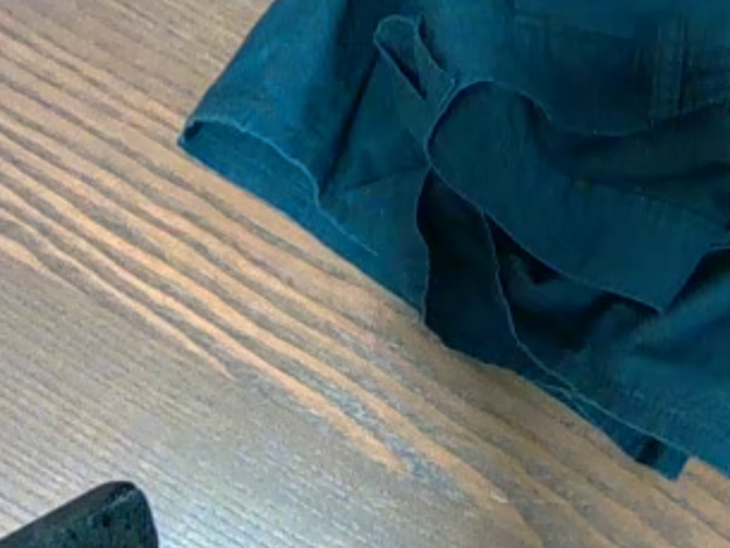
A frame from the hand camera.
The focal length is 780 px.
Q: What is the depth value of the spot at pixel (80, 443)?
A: About 12.2in.
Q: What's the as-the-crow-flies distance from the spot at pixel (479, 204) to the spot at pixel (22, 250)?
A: About 7.0in.
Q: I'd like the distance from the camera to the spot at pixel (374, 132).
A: About 12.3in.
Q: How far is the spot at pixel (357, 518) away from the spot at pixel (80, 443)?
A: About 4.1in.
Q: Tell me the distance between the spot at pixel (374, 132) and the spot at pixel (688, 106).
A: About 5.0in.
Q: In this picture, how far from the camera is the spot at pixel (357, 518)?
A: About 11.9in.
